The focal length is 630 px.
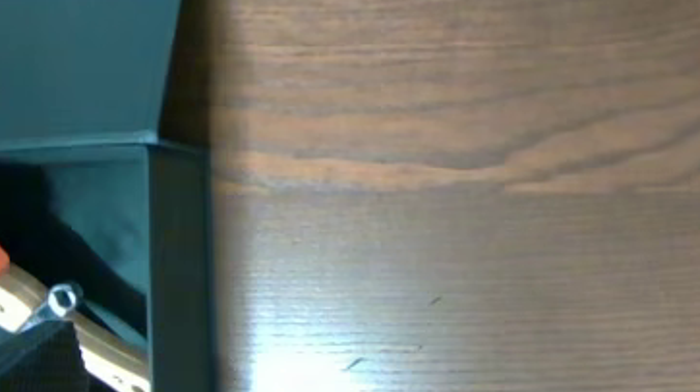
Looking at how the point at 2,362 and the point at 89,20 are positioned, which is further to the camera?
the point at 89,20

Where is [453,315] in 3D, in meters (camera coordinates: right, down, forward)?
(0.060, 0.068, 0.367)

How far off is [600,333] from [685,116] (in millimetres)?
134

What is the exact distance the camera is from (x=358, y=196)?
0.372 metres

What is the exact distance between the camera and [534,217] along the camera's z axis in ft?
1.188

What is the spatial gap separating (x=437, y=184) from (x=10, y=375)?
303 mm

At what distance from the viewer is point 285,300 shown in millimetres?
376

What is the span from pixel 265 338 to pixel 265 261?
45 mm

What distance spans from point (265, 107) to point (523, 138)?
6.05 inches

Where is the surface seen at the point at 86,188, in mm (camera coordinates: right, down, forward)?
(-159, -5, 385)

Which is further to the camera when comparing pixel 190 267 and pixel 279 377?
pixel 279 377

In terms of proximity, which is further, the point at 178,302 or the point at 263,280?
the point at 263,280

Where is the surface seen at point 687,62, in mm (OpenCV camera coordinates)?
(198, -78, 353)

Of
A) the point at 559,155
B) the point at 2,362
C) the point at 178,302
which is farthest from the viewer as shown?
the point at 559,155

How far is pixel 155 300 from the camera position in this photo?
11.98 inches

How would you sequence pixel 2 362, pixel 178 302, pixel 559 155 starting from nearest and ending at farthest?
pixel 2 362, pixel 178 302, pixel 559 155

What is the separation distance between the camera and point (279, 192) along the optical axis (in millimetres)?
376

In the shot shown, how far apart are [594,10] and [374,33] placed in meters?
0.132

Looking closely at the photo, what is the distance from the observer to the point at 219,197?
0.379 metres

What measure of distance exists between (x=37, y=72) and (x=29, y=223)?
4.30 inches

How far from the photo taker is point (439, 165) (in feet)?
1.205

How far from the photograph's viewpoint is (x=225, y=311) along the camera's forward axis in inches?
14.93

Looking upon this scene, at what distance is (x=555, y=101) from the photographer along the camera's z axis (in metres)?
0.360
